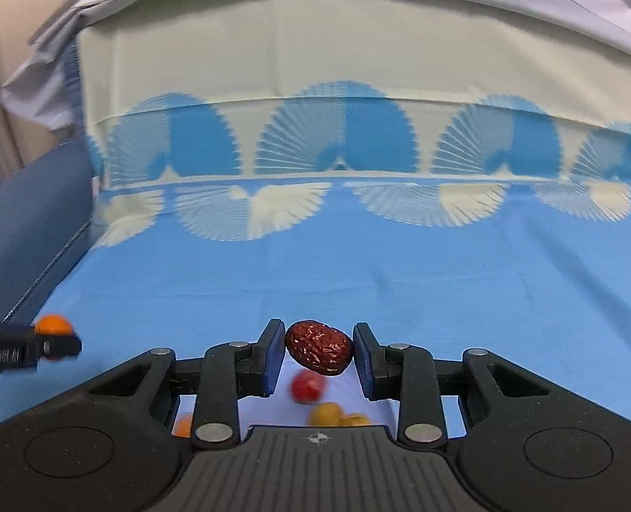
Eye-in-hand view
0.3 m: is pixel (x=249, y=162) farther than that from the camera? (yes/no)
Yes.
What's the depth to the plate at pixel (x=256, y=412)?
0.293 m.
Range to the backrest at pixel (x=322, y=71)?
0.523 m.
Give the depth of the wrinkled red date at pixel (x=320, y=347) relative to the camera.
0.127 m.
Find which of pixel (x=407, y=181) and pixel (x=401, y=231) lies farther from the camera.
Pixel (x=407, y=181).
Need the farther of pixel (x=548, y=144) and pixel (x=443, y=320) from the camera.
Pixel (x=548, y=144).
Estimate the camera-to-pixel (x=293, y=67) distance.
0.521 m.
